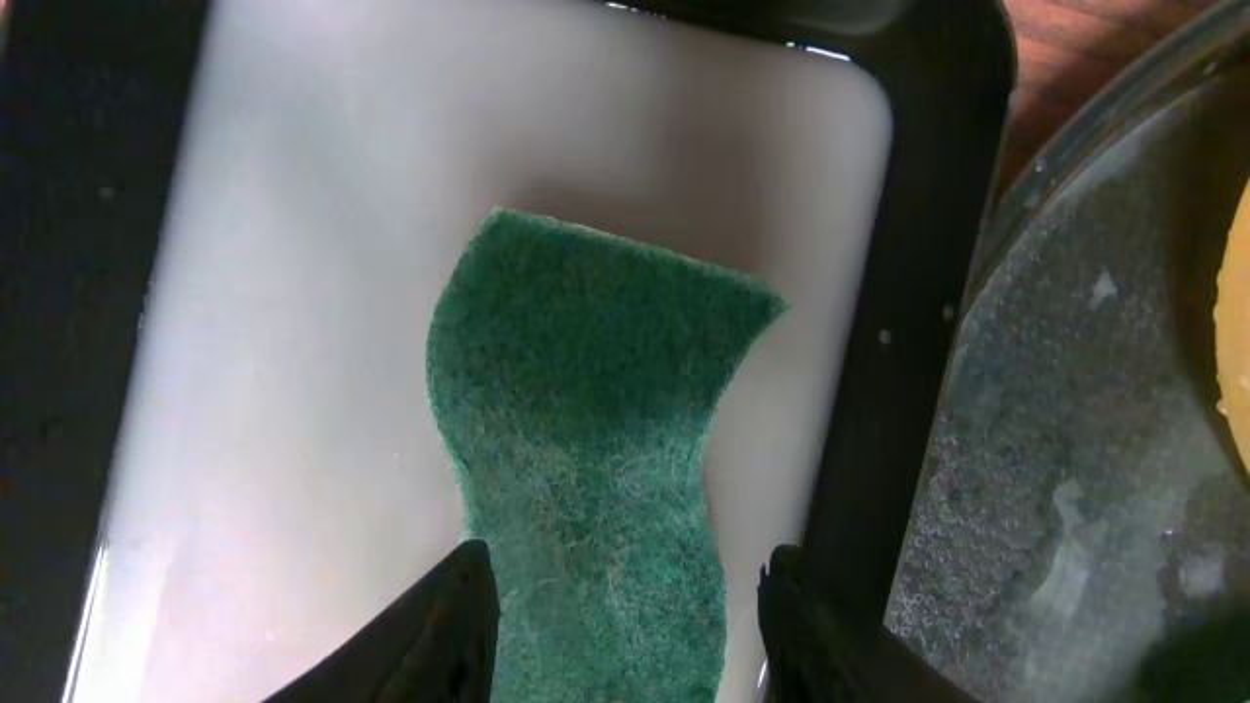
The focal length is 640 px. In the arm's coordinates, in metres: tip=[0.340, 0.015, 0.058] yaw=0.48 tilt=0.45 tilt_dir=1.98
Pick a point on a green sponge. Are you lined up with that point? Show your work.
Green sponge: at (592, 330)
Spot straight below the gripper: (619, 514)
Error right in the image ≈ -0.006 m
Error up in the image ≈ 0.038 m
Image right, in the arm's axes = (cos(yaw), sin(yaw)) = (cos(0.48), sin(0.48)) = (0.887, 0.462)
Image up, in the arm's axes = (-sin(yaw), cos(yaw)) = (-0.462, 0.887)
Move = error right · image right + error up · image up = -0.006 · (0.887, 0.462) + 0.038 · (-0.462, 0.887) = (-0.023, 0.031) m
Goal = tip + move = (0.340, 0.015) + (-0.023, 0.031) = (0.317, 0.046) m
Length of the move = √((-0.023)² + 0.031²) = 0.039 m
Lined up (within 0.02 m)? 0.039 ≥ 0.02, so no
